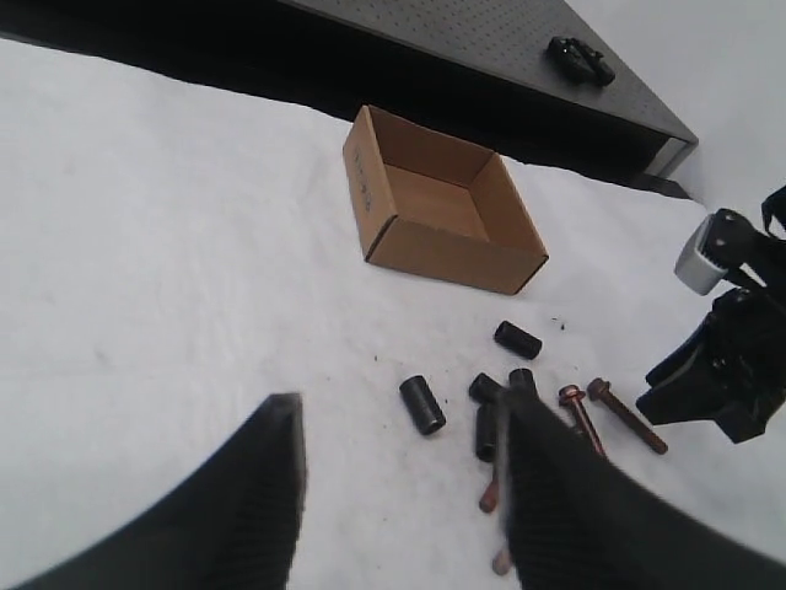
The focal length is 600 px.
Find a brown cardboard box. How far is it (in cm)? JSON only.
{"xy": [440, 214], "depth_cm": 56.4}
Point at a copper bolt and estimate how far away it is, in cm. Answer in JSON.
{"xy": [598, 390], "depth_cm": 47.4}
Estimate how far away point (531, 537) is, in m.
0.098
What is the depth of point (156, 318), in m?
0.347
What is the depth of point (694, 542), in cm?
6.9
